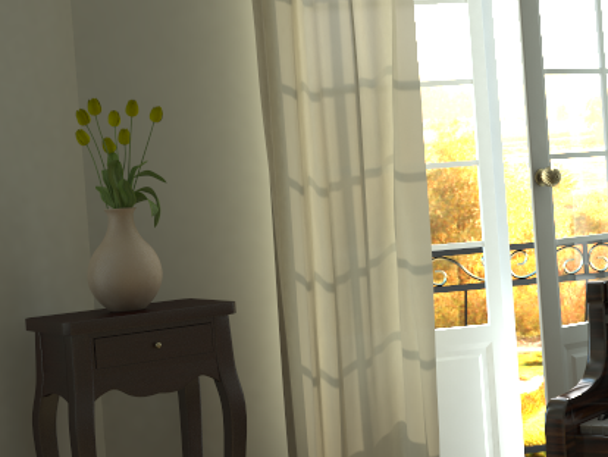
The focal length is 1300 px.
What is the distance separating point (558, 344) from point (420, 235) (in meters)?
0.66

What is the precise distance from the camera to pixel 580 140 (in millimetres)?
4435

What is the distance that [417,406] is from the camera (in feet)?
13.5

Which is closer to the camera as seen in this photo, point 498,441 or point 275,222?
point 275,222

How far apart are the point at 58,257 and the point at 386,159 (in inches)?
41.7

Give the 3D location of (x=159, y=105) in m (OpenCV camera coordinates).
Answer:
(-0.45, -0.39, 4.17)

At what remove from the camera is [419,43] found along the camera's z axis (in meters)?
4.57

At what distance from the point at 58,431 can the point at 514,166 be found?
8198 millimetres

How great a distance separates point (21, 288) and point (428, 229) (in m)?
1.24

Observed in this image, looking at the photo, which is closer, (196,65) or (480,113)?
(196,65)

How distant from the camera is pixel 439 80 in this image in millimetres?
4582

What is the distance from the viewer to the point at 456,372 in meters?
4.59

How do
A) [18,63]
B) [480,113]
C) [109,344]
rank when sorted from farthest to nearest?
[480,113] → [18,63] → [109,344]

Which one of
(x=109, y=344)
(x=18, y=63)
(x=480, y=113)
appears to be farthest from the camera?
(x=480, y=113)

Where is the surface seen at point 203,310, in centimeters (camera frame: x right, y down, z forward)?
(-28, 23, 378)

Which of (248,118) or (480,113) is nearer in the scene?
(248,118)

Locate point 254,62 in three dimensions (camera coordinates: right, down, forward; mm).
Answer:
(-155, -531, 4198)

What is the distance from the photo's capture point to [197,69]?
4.18 meters

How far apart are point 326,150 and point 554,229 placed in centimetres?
87

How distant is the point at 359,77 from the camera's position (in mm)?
4082

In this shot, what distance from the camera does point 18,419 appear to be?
3926 millimetres

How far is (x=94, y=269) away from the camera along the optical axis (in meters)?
3.77

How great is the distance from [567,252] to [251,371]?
114cm
